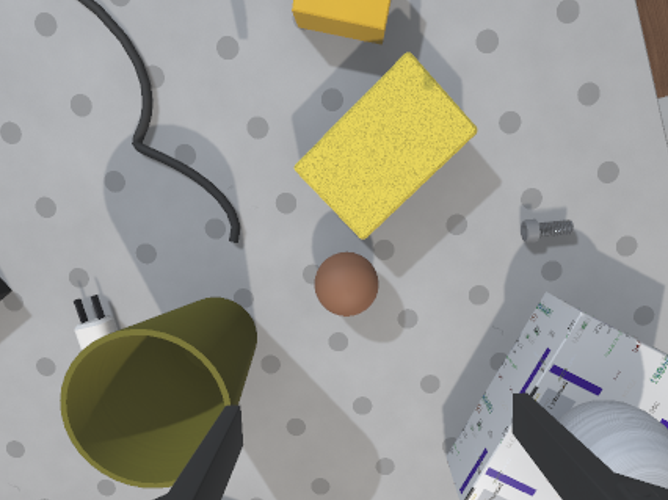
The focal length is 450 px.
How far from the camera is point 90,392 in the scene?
9.35 inches

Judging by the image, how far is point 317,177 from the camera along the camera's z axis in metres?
0.27

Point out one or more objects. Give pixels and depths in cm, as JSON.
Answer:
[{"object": "ball", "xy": [347, 284], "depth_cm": 27.5}, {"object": "charger", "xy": [93, 326], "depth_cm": 31.2}, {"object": "bolt", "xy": [544, 229], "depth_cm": 29.3}, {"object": "sponge", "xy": [386, 146], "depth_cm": 26.6}, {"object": "cup", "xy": [157, 389], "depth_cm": 28.7}, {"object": "box", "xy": [560, 380], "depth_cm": 26.4}]

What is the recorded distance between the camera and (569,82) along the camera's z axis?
290 millimetres

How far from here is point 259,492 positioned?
1.135 feet

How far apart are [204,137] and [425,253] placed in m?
0.17

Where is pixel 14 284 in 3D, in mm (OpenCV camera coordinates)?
(-230, 25, 333)

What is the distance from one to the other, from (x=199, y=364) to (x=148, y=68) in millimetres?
207

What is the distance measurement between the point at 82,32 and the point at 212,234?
154mm

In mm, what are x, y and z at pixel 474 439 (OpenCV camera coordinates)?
(99, 134, 305)

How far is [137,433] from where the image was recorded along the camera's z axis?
25.3 centimetres

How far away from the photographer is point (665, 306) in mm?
306

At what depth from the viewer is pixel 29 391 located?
1.130 ft

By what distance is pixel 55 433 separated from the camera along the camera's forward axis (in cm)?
34.8
